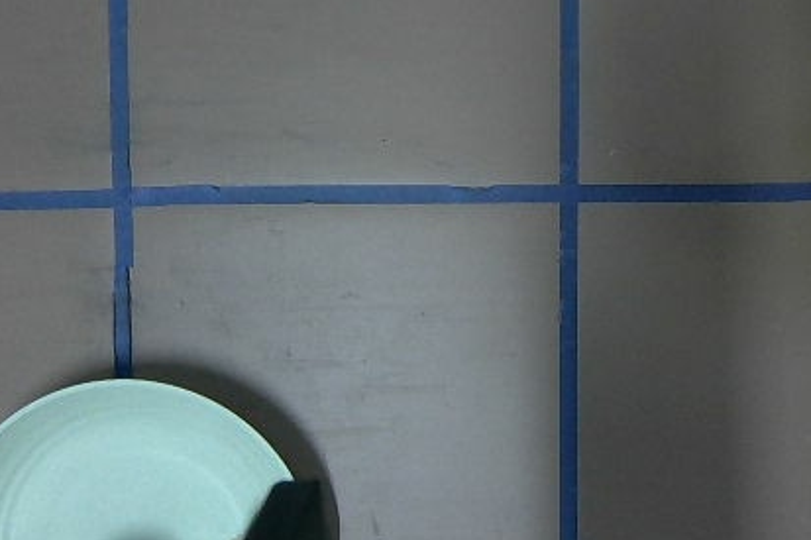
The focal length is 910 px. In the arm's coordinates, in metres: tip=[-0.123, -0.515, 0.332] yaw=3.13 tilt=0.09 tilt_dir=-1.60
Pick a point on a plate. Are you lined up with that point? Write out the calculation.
Plate: at (67, 486)
Where the gripper would land: (546, 272)
Offset right in the image ≈ -0.260 m
Offset up in the image ≈ -0.113 m
Image right, in the arm's axes = (cos(yaw), sin(yaw)) = (cos(3.13), sin(3.13)) = (-1.000, 0.012)
Image up, in the arm's axes = (-sin(yaw), cos(yaw)) = (-0.012, -1.000)
Move = offset right × image right + offset up × image up = -0.260 × (-1.000, 0.012) + (-0.113) × (-0.012, -1.000) = (0.261, 0.110) m
Target = tip + move = (-0.123, -0.515) + (0.261, 0.110) = (0.138, -0.405) m
Distance to move = √(0.261² + 0.110²) = 0.283 m
Lined up (within 0.02 m)? 0.283 ≥ 0.02, so no
